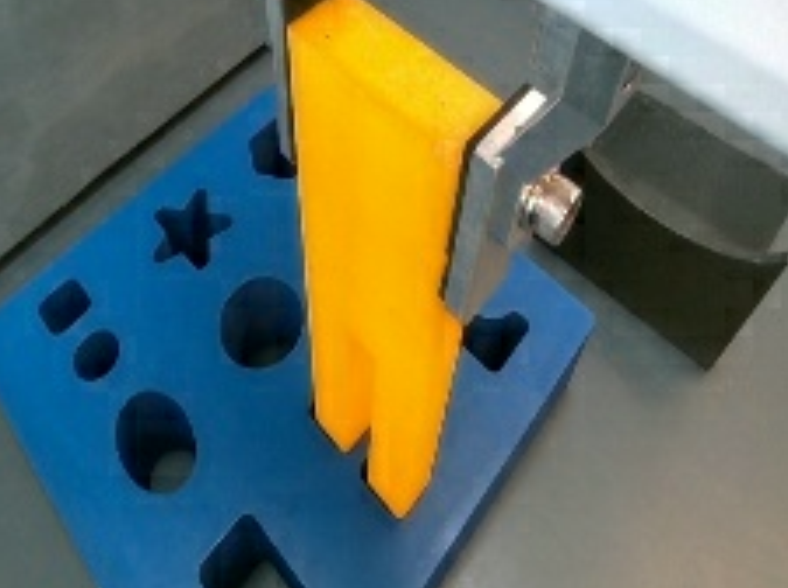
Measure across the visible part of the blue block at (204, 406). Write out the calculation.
Physical size ≈ 23.6 cm
Endpoints: (27, 292), (448, 563)
Size in pixels = √((448 − 27)² + (563 − 292)²) = 501 px
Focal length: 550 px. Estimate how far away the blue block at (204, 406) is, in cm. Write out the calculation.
Depth = focal length × physical size ÷ size in pixels = 550 × 23.6 ÷ 501 = 25.9 cm
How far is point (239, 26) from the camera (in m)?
0.442
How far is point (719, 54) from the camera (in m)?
0.063
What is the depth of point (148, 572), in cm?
22.2
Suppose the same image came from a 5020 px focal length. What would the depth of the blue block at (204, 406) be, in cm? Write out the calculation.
Depth = focal length × physical size ÷ size in pixels = 5020 × 23.6 ÷ 501 = 236.5 cm
